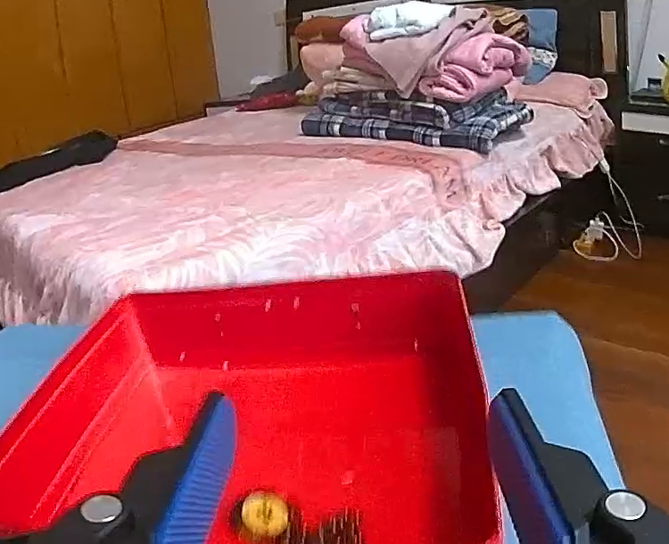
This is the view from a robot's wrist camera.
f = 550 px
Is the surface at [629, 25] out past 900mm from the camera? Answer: Yes.
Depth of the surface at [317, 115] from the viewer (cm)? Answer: Around 156.8cm.
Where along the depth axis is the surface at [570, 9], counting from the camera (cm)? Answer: About 191.5cm from the camera.
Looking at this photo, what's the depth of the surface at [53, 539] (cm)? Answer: It's roughly 6.5cm from the lens.
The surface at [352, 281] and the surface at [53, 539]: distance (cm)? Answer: Looks like 31.1cm.
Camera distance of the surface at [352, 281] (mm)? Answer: The depth is 370mm.
